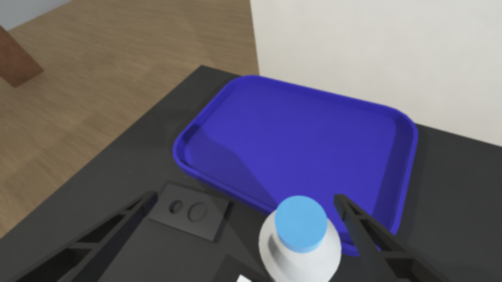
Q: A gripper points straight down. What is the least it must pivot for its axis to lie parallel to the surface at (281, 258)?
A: 29 deg
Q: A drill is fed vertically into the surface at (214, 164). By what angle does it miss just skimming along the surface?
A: 90 deg
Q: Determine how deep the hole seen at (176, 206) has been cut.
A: 0.7 cm
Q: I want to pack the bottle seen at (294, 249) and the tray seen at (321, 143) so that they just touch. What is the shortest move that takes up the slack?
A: 0.8 cm
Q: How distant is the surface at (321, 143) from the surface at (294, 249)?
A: 23.5 cm
